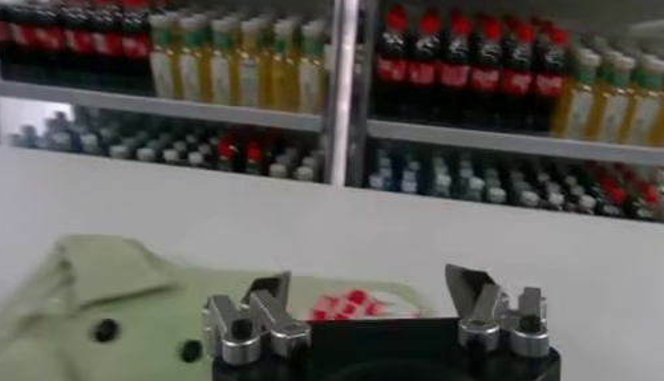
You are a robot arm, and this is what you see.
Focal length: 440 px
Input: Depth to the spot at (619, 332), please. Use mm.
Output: About 327 mm
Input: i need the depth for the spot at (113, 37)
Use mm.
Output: About 1075 mm
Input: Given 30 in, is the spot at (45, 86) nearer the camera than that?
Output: No
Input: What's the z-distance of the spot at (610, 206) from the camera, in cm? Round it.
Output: About 101 cm
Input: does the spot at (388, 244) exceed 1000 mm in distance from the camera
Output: No
